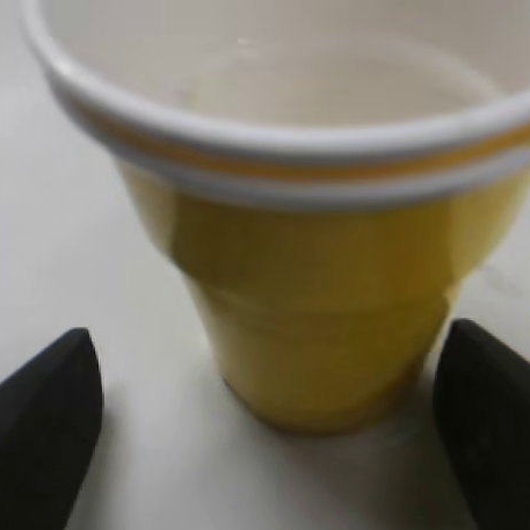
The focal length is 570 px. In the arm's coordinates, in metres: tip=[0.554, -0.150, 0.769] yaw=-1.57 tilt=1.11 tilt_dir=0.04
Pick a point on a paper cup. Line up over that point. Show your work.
Paper cup: at (310, 232)
Where the gripper would land: (272, 381)
Gap right in the image: about 0.008 m
Gap up in the image: about -0.018 m, ignoring height (the point only appears above the landing spot because of the viewpoint)
Image right, in the arm's axes = (cos(yaw), sin(yaw)) = (cos(-1.57), sin(-1.57)) = (0.001, -1.000)
Image up, in the arm's axes = (-sin(yaw), cos(yaw)) = (1.000, 0.001)
Move = gap right * image right + gap up * image up = 0.008 * (0.001, -1.000) + (-0.018) * (1.000, 0.001) = (-0.018, -0.008) m
New position = tip + move = (0.554, -0.150) + (-0.018, -0.008) = (0.536, -0.158) m
Distance to move = sqrt((-0.018)^2 + (-0.008)^2) = 0.01970 m
Lined up before moving (within 0.02 m)? 0.01970 < 0.02, so yes
